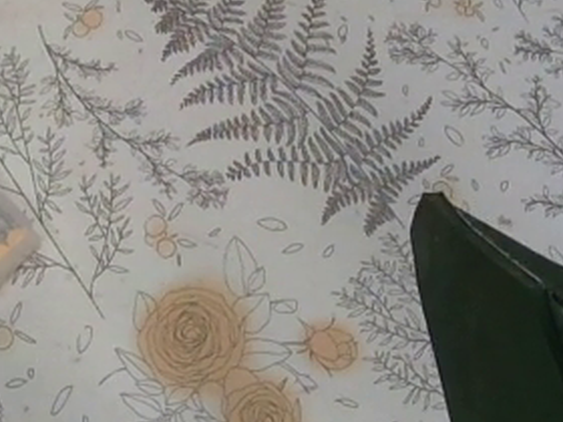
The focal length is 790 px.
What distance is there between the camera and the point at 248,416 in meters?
0.320

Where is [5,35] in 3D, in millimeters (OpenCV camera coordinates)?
(-129, -82, 352)

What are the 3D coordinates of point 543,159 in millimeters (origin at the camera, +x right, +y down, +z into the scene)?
(115, -24, 362)

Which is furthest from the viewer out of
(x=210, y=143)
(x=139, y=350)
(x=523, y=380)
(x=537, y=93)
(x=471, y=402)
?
(x=537, y=93)

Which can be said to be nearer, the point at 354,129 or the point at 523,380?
the point at 523,380

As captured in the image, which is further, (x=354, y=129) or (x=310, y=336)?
(x=354, y=129)

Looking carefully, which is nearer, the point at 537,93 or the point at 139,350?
the point at 139,350

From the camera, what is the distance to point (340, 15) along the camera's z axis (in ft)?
1.218

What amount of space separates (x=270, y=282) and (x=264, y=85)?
89 millimetres

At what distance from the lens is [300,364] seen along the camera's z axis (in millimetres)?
327

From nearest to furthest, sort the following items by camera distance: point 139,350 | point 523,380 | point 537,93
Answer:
point 523,380 → point 139,350 → point 537,93

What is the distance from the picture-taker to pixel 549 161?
36.2cm

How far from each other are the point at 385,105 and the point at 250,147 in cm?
6.5

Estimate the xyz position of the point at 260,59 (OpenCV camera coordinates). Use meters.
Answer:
(-0.010, -0.070, 0.361)

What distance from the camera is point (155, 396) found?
0.318 m

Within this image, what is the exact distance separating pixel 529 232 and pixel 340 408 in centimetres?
11.1

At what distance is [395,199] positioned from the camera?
0.350 meters

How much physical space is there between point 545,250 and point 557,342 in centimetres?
26.6

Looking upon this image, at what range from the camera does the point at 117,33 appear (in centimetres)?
35.8

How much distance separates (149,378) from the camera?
0.320 metres

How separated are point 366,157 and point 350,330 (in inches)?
2.96

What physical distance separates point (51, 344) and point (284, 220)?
0.358ft

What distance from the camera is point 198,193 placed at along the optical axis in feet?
1.120
